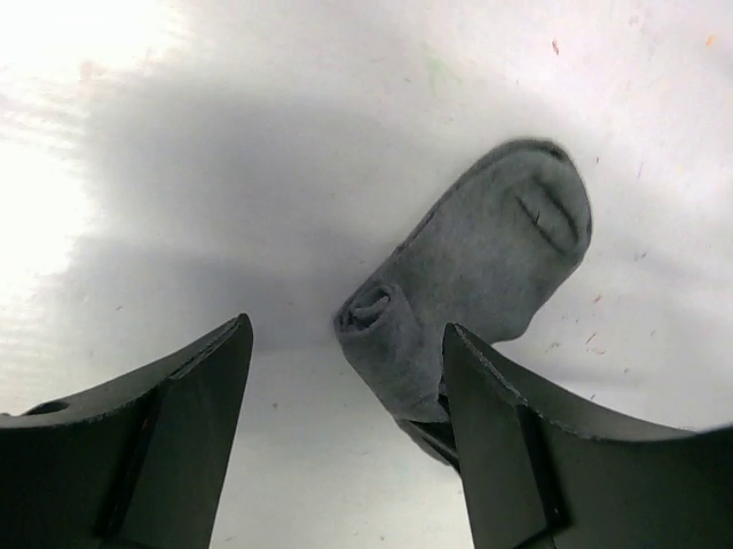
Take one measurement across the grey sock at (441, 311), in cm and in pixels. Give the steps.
Real size ≈ 15.0 cm
Endpoints: (381, 401), (554, 146)
Apparent size = √((554 - 381)² + (401 - 146)²) = 308 px
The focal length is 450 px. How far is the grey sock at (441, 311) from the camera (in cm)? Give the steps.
Distance from the camera = focal length × real size / apparent size = 450 × 15.0 / 308 = 21.9 cm
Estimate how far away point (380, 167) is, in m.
0.188
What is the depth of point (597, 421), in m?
0.070
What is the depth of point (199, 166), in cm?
16.0
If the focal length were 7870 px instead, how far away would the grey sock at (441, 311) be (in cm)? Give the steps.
Distance from the camera = focal length × real size / apparent size = 7870 × 15.0 / 308 = 383.3 cm
